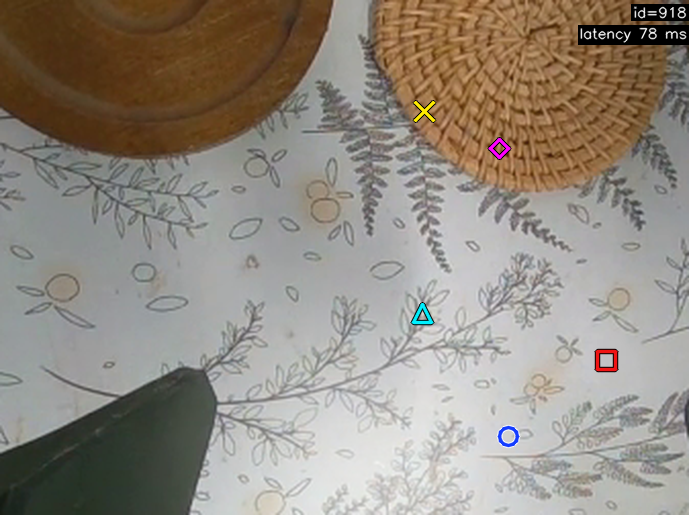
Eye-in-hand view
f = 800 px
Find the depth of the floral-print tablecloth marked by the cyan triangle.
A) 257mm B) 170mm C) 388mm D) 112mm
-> A
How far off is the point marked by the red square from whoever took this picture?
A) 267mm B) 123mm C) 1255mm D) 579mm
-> A
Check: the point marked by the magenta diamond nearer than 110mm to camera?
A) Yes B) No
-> B
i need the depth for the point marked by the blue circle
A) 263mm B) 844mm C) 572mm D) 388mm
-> A
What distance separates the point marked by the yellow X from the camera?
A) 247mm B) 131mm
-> A
